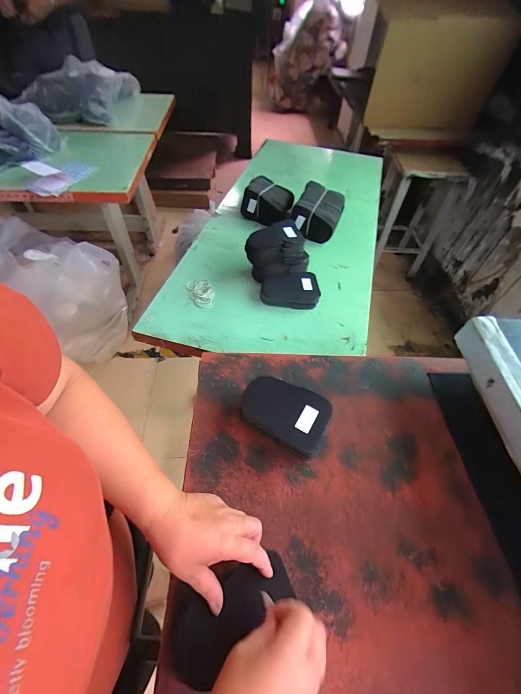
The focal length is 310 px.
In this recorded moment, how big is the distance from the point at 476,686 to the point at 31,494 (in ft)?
1.610

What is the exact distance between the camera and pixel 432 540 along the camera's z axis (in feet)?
1.351

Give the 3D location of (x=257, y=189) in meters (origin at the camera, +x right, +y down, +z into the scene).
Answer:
(-0.011, -0.482, 0.936)

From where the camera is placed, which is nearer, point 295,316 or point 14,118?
point 295,316

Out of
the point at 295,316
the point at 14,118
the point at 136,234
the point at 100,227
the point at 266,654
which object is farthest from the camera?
the point at 136,234

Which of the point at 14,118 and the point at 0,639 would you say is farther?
the point at 14,118

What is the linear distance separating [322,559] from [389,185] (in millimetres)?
1771

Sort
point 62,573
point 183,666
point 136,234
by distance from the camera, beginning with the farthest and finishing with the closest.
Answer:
point 136,234 > point 183,666 > point 62,573

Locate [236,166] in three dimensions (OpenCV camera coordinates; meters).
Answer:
(-0.193, -1.448, 2.457)

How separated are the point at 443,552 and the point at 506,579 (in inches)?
2.90

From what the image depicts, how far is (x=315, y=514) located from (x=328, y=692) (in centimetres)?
16.9

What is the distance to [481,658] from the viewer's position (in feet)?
1.133

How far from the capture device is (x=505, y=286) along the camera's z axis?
4.564 ft

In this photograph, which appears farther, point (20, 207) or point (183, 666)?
point (20, 207)

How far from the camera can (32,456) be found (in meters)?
0.217

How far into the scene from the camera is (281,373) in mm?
561

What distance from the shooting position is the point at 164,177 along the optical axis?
2.242m

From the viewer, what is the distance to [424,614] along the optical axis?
1.207 ft

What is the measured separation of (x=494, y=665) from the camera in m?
0.341

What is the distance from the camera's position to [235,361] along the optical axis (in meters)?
0.569

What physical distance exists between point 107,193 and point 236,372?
88.1cm

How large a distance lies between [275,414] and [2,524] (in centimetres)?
32.9

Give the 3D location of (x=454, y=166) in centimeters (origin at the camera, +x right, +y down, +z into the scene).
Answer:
(92.0, -85.5, 145.0)
